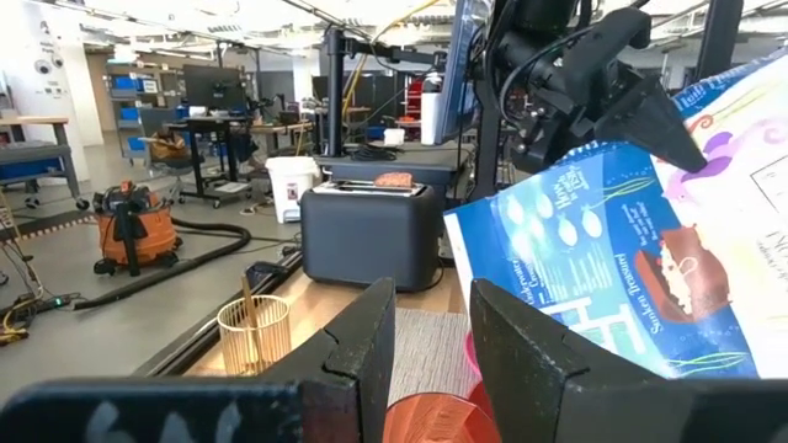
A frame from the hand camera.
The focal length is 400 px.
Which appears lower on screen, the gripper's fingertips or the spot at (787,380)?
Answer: The spot at (787,380)
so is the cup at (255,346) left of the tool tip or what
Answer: Yes
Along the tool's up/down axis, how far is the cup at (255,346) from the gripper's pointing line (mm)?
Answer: down: 222
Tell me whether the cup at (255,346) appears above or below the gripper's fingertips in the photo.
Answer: Below
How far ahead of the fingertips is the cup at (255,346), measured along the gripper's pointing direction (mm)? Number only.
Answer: 273
